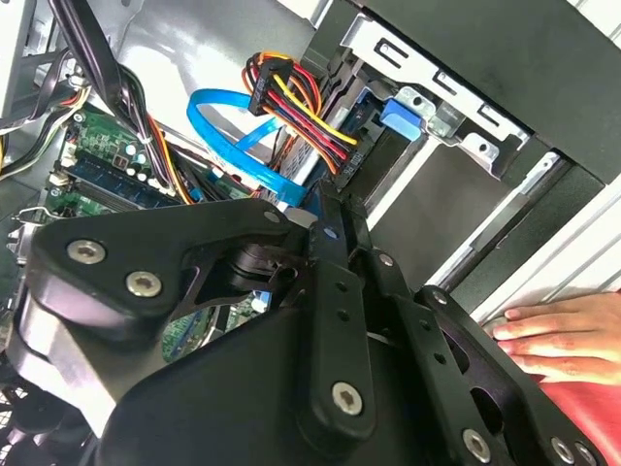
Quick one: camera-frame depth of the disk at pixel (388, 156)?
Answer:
It's about 17.1 cm away.
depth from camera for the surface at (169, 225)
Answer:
Roughly 9.0 cm from the viewpoint.
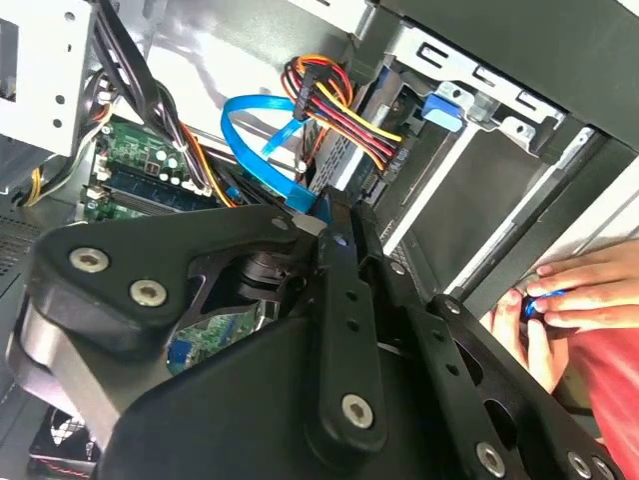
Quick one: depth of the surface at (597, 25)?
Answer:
It's about 14.1 cm away.
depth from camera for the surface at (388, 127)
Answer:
Roughly 18.2 cm from the viewpoint.
